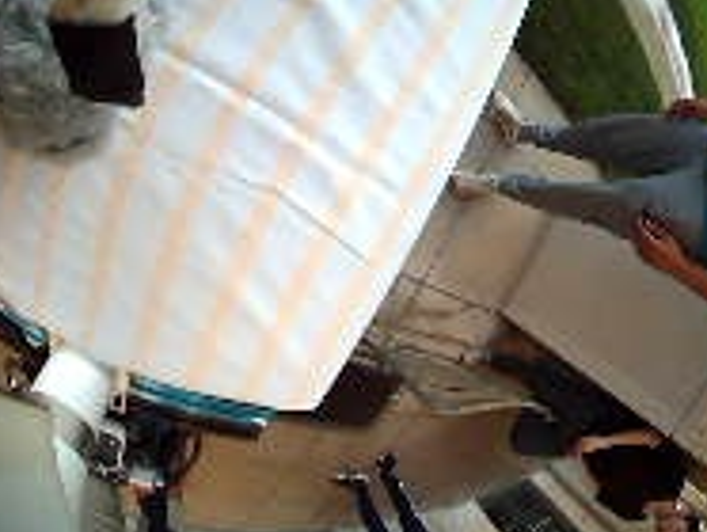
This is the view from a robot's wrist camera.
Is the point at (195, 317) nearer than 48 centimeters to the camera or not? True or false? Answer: True.
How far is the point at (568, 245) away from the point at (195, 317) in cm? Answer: 175.2 centimeters.
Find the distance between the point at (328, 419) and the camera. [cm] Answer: 82.3 centimeters.
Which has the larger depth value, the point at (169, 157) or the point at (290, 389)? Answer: The point at (290, 389).
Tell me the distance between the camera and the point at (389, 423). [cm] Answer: 172.6 centimeters.
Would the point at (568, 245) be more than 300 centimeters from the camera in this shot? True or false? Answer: False.
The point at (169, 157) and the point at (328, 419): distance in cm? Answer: 83.0 centimeters.
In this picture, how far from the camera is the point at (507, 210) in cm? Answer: 134.2 centimeters.
